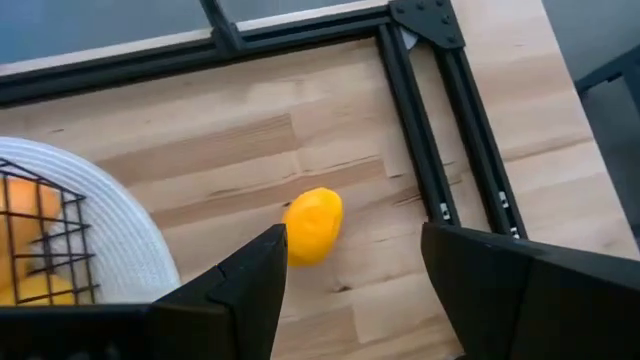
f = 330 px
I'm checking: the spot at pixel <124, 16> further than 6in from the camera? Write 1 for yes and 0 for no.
1
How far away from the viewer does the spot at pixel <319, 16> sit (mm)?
322mm.
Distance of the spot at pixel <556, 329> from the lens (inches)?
2.1in.
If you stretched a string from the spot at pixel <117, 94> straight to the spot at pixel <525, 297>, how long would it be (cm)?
35.4cm.
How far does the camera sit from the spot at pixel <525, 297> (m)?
0.061m.
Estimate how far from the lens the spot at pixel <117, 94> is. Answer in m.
0.304m.
